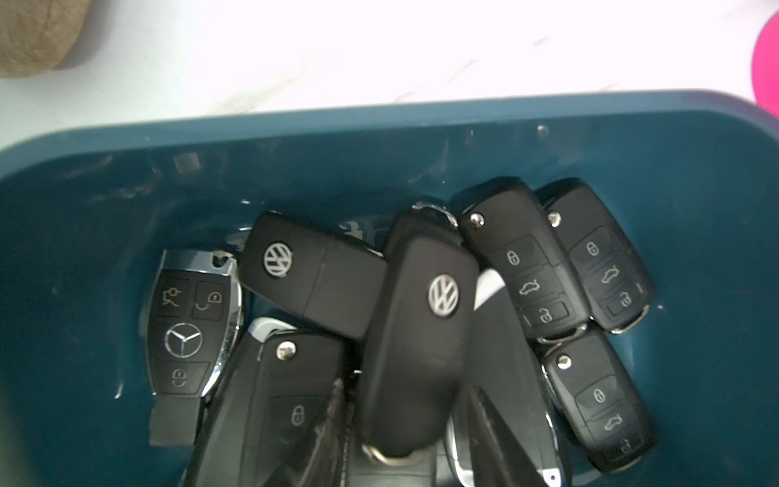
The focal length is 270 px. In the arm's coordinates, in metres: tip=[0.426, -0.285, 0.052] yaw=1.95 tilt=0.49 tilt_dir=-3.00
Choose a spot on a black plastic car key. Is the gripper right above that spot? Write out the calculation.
Black plastic car key: at (418, 336)
Where the gripper would land: (395, 397)
Gap right in the picture: about 0.005 m
Gap up in the picture: about 0.024 m
Picture right, in the arm's axes = (cos(yaw), sin(yaw)) = (cos(1.95), sin(1.95)) = (-0.370, 0.929)
Picture up, in the arm's axes = (-sin(yaw), cos(yaw)) = (-0.929, -0.370)
Move = gap right * picture right + gap up * picture up = 0.005 * (-0.370, 0.929) + 0.024 * (-0.929, -0.370) = (-0.024, -0.004) m
New position = tip + move = (0.426, -0.285) + (-0.024, -0.004) = (0.402, -0.289) m
Distance to move = sqrt((-0.024)^2 + (-0.004)^2) = 0.024 m
Lined up (within 0.02 m)? 0.024 >= 0.02, so no
